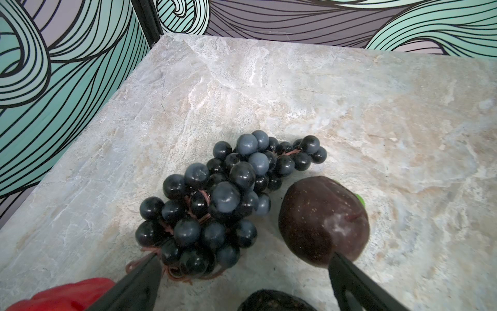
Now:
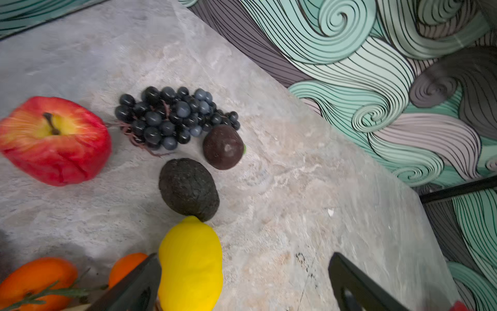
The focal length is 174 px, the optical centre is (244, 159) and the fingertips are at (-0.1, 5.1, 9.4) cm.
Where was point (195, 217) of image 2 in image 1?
out of view
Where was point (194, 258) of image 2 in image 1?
out of view
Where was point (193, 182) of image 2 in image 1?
out of view
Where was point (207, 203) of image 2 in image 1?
out of view
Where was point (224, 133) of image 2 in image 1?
[317, 207]
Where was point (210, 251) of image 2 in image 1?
out of view
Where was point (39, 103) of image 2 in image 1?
out of view
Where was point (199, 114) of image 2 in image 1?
[256, 179]
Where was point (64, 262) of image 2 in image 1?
out of view
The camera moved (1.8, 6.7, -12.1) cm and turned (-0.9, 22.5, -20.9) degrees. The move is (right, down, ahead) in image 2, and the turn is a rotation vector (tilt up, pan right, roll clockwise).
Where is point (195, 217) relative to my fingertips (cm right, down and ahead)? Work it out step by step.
Same point in image 1: out of view, so can't triangulate
Depth ≈ 20.1 cm
Right of the camera ≈ -5.7 cm
Down from the camera ≈ 6.1 cm
Offset = (right, down, depth) − fingertips = (-5.7, 6.1, 20.1) − (-0.1, 5.1, 9.4) = (-5.6, 1.0, 10.7) cm
Between the fingers? no
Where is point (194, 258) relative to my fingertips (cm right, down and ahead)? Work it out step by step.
Same point in image 1: out of view, so can't triangulate
Depth ≈ 15.8 cm
Right of the camera ≈ -4.5 cm
Down from the camera ≈ 8.4 cm
Offset = (right, down, depth) − fingertips = (-4.5, 8.4, 15.8) − (-0.1, 5.1, 9.4) = (-4.4, 3.3, 6.4) cm
Between the fingers? no
